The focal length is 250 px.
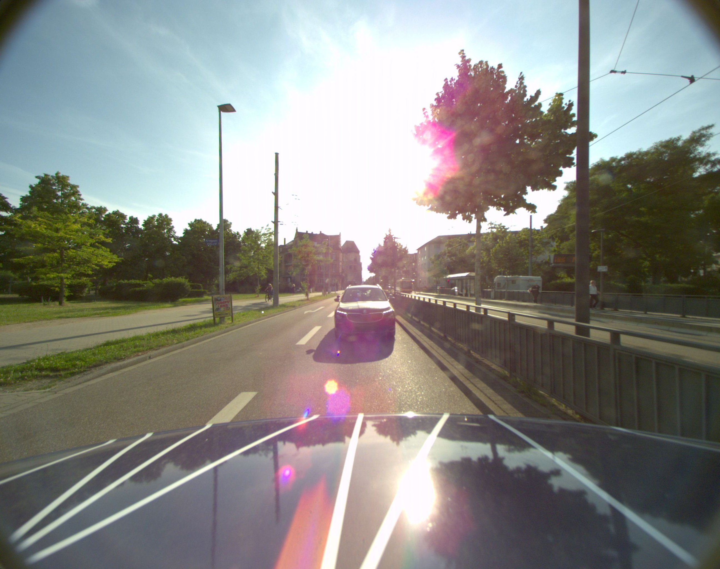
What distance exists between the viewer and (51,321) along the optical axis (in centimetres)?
1087

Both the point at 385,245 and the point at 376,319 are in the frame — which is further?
the point at 385,245

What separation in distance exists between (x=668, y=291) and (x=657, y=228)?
4792 millimetres

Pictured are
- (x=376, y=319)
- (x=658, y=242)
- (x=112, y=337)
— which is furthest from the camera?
(x=658, y=242)

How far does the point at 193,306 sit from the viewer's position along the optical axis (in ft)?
63.6

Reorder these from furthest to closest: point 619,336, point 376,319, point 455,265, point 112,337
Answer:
point 455,265, point 619,336, point 112,337, point 376,319

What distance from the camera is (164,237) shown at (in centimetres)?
3729

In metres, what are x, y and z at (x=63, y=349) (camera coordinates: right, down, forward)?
(-7.65, 1.60, 6.49)

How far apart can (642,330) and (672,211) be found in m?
15.5

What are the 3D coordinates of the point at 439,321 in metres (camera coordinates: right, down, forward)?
(2.05, 0.90, 6.67)

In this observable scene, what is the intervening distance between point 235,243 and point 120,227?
14819 mm

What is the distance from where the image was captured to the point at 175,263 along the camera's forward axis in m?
36.8

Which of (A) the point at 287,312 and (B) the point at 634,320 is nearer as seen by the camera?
(B) the point at 634,320

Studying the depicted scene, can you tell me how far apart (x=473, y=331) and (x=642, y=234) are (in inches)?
942

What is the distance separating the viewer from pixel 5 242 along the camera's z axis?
80.7 feet

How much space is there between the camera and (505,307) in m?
19.3

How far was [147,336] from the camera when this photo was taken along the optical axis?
8184mm

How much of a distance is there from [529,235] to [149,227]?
58.9 meters

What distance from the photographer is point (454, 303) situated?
2397 cm

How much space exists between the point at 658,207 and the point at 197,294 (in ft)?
140

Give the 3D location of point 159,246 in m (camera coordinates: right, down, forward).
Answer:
(-27.93, -5.71, 34.96)

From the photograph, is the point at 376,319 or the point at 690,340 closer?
the point at 376,319

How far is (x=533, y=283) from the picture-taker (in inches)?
943
